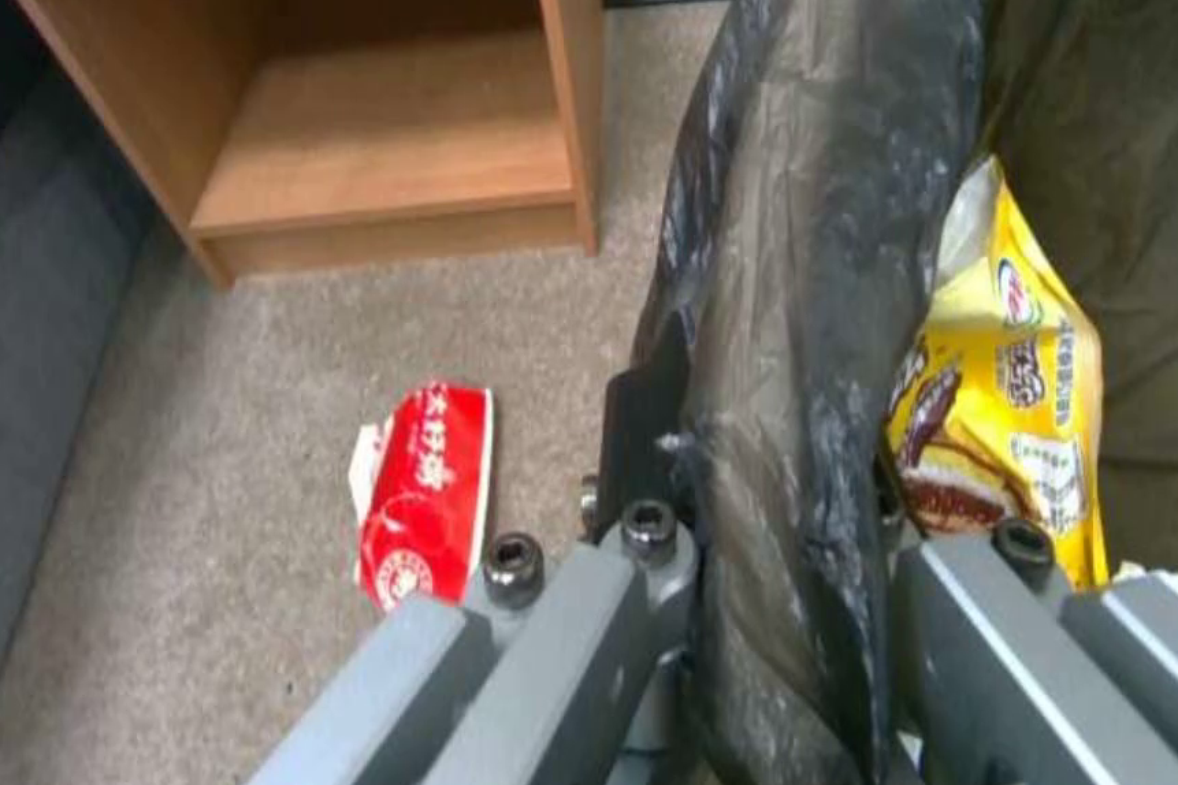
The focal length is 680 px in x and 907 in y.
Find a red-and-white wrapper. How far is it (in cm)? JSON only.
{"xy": [422, 531], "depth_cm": 51.8}
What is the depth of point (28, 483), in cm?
57.8
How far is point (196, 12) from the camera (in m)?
0.675
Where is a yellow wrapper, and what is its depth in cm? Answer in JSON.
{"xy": [996, 401], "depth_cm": 24.7}
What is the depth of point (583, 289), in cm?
66.7
